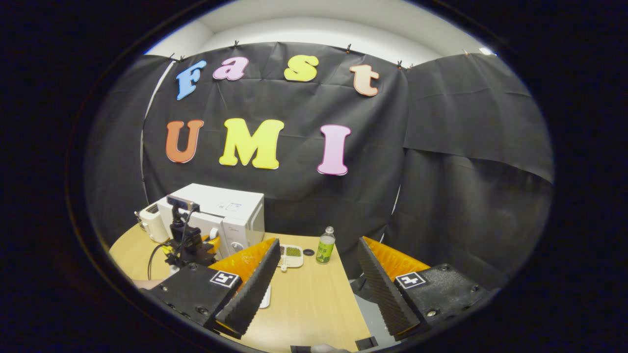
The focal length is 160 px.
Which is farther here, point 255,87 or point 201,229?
point 255,87

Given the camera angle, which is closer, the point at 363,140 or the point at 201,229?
the point at 201,229

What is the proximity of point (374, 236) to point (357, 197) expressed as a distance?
37.8 cm

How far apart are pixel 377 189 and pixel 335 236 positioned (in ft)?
1.411

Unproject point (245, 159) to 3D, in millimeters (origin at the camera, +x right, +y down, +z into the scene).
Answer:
(-395, -131, 811)

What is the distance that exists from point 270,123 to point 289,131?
12.3cm

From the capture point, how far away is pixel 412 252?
2.249 ft

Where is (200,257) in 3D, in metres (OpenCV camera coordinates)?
(-0.280, 0.212, 0.261)

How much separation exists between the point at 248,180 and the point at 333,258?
644 millimetres

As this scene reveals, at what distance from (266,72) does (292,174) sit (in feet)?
2.463

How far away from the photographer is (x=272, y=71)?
73.5 centimetres

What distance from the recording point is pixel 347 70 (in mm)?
805

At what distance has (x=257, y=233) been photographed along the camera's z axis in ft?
2.010

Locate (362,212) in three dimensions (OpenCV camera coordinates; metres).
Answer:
(0.290, 0.236, 0.959)

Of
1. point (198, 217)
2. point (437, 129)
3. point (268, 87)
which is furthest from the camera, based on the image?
point (268, 87)

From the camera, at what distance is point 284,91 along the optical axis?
787 mm

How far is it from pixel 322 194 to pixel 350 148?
0.343m

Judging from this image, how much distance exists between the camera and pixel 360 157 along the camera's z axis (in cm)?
91.0

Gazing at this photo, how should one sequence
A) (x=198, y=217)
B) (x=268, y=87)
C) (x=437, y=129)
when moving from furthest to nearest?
(x=268, y=87)
(x=437, y=129)
(x=198, y=217)

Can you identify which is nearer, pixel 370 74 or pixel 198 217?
pixel 198 217

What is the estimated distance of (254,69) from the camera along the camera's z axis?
2.265 ft

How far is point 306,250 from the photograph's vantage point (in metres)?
0.674

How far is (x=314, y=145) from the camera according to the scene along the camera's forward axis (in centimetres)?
86.9
